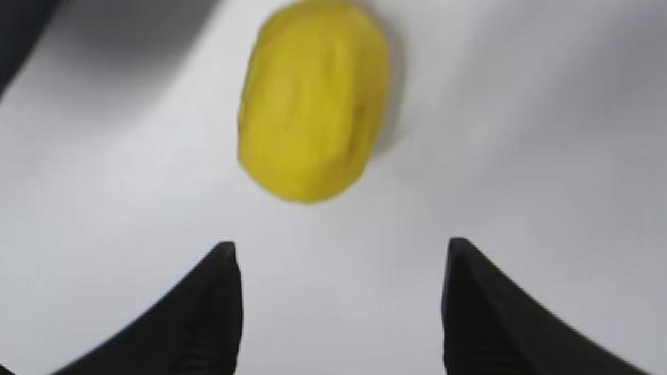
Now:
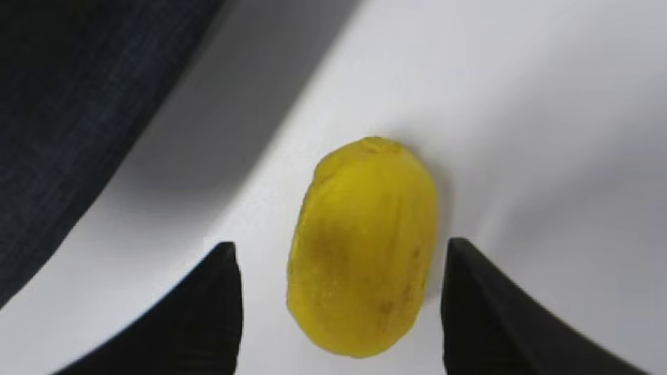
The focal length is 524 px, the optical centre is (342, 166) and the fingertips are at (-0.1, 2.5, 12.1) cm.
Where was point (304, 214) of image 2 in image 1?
[246, 81]
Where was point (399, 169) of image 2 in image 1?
[345, 30]
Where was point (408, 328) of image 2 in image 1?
[358, 176]
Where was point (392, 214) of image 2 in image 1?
[336, 76]
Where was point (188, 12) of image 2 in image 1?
out of view
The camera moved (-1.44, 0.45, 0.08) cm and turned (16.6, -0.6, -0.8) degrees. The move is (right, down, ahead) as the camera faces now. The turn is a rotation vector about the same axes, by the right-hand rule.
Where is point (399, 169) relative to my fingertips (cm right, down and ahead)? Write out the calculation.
Same point in image 1: (345, 30)
Lens distortion: small
Without the rotation = (345, 30) rotated by (-16.6, 0.6, 0.8) degrees = (351, 185)
Shift in x = 351 - 399 = -48 px
Pixels from centre = 351 - 342 = 9 px
Depth = (focal length · move right - pixels from centre · move ahead) / shift = (524 · (-1.44) - 9 · 0.08) / (-48) = (-754.56 - 0.72) / (-48) = -755.28 / (-48) = 15.7 cm
Right of the camera = (x - centre x) · depth / focal length = (399 - 342) · 15.7 / 524 = 1.7 cm
Down from the camera = (y - centre y) · depth / focal length = (169 - 166) · 15.7 / 524 = 0.1 cm
From the fingertips = (right, down, depth) - fingertips = (1.7, 0.1, 15.7) - (-0.1, 2.5, 12.1) = (1.8, -2.4, 3.6) cm
Between the fingers? no
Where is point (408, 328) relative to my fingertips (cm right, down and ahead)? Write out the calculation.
Same point in image 1: (358, 176)
Lens distortion: small
Without the rotation = (358, 176) rotated by (-16.6, 0.6, 0.8) degrees = (363, 333)
Shift in x = 363 - 408 = -45 px
Pixels from centre = 363 - 342 = 21 px
Depth = (focal length · move right - pixels from centre · move ahead) / shift = (524 · (-1.44) - 21 · 0.08) / (-45) = (-754.56 - 1.68) / (-45) = -756.24 / (-45) = 16.8 cm
Right of the camera = (x - centre x) · depth / focal length = (408 - 342) · 16.8 / 524 = 2.1 cm
Down from the camera = (y - centre y) · depth / focal length = (328 - 166) · 16.8 / 524 = 5.2 cm
From the fingertips = (right, down, depth) - fingertips = (2.1, 5.2, 16.8) - (-0.1, 2.5, 12.1) = (2.2, 2.7, 4.7) cm
Between the fingers? no
